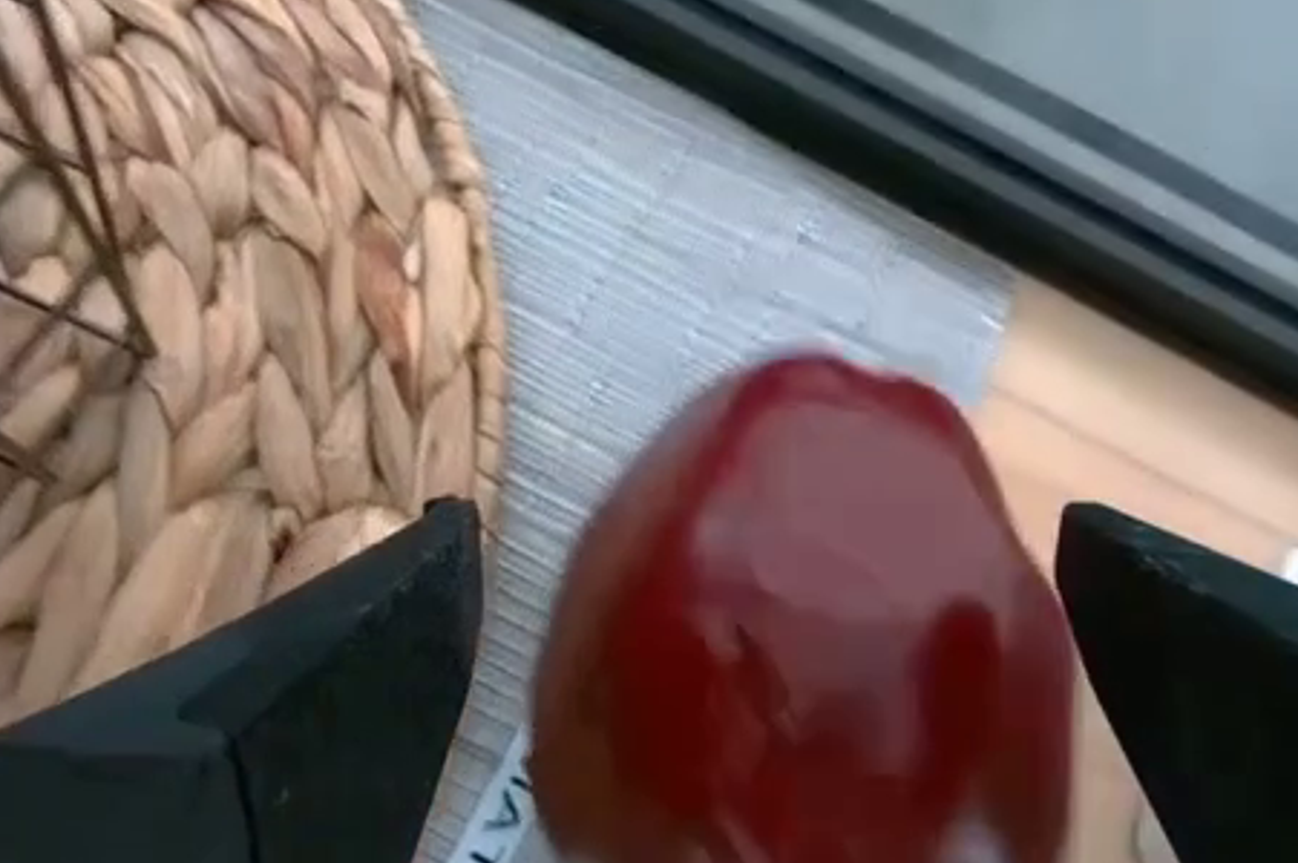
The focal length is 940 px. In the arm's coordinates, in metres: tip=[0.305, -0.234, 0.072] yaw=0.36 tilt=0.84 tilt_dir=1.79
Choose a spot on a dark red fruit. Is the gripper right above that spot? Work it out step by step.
Dark red fruit: at (807, 631)
Spot straight below the gripper: (765, 565)
Error right in the picture ≈ 0.005 m
Error up in the picture ≈ -0.008 m
Picture right, in the arm's axes = (cos(yaw), sin(yaw)) = (cos(0.36), sin(0.36)) = (0.936, 0.352)
Picture up, in the arm's axes = (-sin(yaw), cos(yaw)) = (-0.352, 0.936)
Move = error right × picture right + error up × picture up = 0.005 × (0.936, 0.352) + (-0.008) × (-0.352, 0.936) = (0.007, -0.006) m
New position = tip + move = (0.305, -0.234) + (0.007, -0.006) = (0.312, -0.240) m
Distance to move = √(0.007² + (-0.006)²) = 0.009 m
Lined up (within 0.02 m)? 0.009 < 0.02, so yes
